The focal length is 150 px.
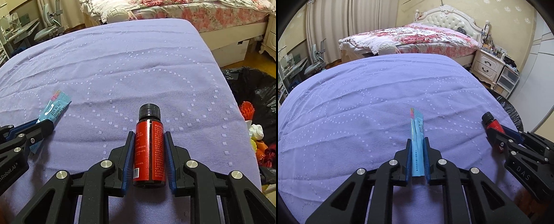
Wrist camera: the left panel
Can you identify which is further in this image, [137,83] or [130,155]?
[137,83]

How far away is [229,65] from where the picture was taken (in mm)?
1117

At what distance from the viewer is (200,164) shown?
0.248ft

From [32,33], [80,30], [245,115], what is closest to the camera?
[245,115]

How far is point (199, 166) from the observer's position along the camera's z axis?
0.074 metres

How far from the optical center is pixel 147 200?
101mm

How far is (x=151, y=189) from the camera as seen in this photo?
0.106 meters

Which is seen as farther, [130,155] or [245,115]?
[245,115]

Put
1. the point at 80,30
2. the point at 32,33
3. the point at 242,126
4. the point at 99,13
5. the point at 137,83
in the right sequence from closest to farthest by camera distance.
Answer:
the point at 242,126 < the point at 137,83 < the point at 80,30 < the point at 99,13 < the point at 32,33

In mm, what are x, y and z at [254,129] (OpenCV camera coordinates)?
(265, 48, 260)

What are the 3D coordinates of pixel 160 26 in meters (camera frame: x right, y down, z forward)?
(0.049, -0.201, 0.303)

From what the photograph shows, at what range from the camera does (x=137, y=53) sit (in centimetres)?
23.0

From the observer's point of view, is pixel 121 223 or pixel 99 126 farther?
pixel 99 126

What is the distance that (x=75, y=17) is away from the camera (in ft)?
7.182

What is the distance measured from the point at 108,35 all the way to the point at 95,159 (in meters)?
0.286

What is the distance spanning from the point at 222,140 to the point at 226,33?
3.494ft

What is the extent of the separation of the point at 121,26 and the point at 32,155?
1.133 ft

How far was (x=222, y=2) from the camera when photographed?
62.9 centimetres

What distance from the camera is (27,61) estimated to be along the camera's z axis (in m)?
0.329

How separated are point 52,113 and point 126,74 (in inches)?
4.40

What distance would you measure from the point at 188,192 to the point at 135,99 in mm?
120

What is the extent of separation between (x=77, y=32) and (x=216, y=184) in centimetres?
47.0

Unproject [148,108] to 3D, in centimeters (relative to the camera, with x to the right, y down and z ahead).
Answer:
(0.9, -0.3, 13.0)
